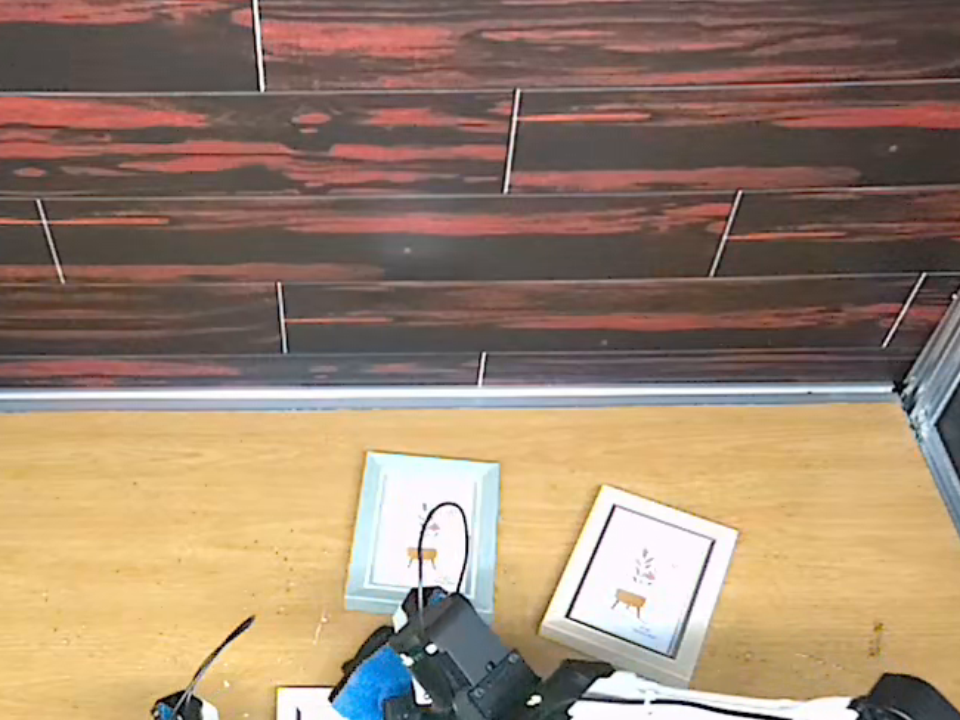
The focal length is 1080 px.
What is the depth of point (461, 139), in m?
0.989
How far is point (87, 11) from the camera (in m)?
0.901
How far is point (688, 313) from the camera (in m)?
1.172
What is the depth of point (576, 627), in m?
1.016
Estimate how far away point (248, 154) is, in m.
1.000
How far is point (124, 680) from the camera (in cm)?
100.6
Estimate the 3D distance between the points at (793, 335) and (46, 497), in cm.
83.8
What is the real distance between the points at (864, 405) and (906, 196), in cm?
25.6
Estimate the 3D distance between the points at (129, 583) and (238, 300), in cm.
32.0
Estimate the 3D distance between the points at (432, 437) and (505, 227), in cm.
24.5
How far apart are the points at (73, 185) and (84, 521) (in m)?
0.338
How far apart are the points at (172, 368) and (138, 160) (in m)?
0.276
